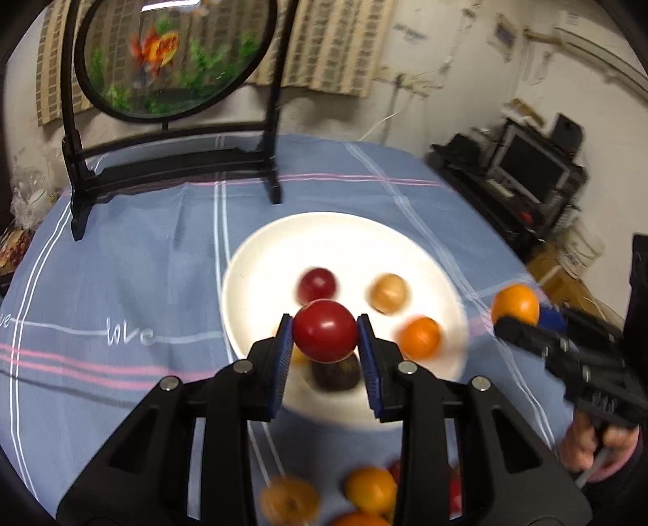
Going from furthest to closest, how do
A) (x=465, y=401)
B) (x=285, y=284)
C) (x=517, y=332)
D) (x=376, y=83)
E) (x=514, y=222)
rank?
(x=376, y=83) > (x=514, y=222) > (x=285, y=284) > (x=517, y=332) > (x=465, y=401)

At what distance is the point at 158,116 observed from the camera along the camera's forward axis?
25.7cm

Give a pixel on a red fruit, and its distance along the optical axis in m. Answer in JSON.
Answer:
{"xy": [325, 330], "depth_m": 0.106}

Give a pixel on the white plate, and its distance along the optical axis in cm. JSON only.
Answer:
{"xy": [336, 239], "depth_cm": 31.4}

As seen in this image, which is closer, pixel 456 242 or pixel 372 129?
pixel 456 242

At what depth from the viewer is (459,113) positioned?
43.15 inches

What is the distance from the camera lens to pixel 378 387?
7.5 centimetres

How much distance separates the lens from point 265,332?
8.51 inches

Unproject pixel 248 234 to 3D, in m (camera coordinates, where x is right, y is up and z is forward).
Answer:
(-0.099, 0.030, 0.317)

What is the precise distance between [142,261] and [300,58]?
89.1 centimetres

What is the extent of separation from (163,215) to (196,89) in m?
0.188

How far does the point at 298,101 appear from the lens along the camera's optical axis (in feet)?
2.908

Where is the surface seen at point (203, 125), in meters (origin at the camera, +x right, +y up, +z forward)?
(-0.184, 0.200, 0.308)

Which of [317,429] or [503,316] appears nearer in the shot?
[503,316]

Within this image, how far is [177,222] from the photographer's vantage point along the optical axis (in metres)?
0.292

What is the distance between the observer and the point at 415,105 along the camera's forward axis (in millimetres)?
1032

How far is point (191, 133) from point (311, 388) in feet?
1.197

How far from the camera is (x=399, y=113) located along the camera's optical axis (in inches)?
40.89

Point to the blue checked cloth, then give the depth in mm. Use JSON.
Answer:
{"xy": [122, 283], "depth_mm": 210}

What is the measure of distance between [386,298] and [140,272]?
275 mm
